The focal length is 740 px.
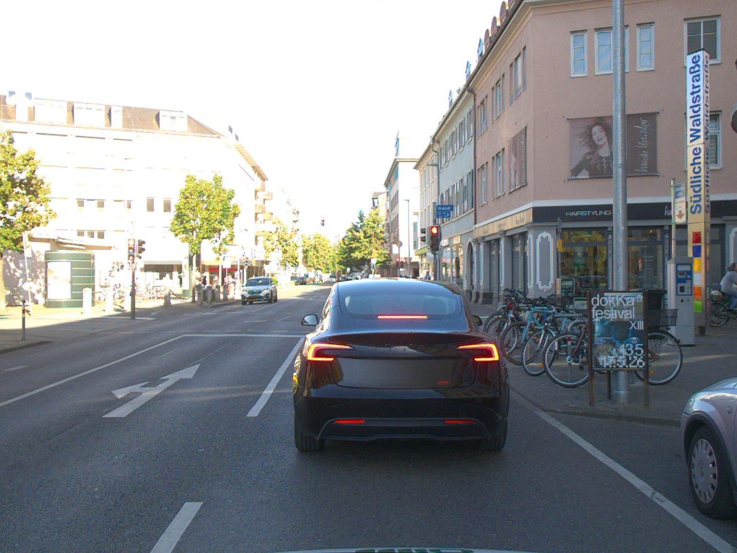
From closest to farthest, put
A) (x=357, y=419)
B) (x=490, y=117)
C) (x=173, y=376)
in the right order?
(x=357, y=419) → (x=173, y=376) → (x=490, y=117)

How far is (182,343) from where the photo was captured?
1706cm

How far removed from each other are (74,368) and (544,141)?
1944cm

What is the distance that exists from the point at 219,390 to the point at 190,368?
98.2 inches

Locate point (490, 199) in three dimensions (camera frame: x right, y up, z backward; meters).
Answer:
(5.87, 3.52, -35.65)

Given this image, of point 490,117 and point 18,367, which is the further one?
point 490,117

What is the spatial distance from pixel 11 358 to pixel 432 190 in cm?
4631

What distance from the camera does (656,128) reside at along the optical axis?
25.9 meters

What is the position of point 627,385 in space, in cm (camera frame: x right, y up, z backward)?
(341, -137, -977)

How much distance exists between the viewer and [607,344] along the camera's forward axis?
27.8 ft

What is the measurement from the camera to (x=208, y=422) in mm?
7798

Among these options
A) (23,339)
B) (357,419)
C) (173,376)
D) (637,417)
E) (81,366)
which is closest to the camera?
(357,419)

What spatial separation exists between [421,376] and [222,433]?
2.48 metres

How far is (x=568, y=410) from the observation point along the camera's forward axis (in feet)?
27.3

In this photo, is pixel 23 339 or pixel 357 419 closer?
pixel 357 419

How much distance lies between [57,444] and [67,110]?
80075 mm

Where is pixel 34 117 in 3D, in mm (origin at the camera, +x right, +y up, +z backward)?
(-35334, 16024, -78936)

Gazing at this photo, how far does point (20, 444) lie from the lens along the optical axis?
6.83 metres

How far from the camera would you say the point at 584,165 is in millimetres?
26747

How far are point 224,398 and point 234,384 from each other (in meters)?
1.02

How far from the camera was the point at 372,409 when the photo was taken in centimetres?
573

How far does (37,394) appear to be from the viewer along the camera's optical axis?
32.7ft
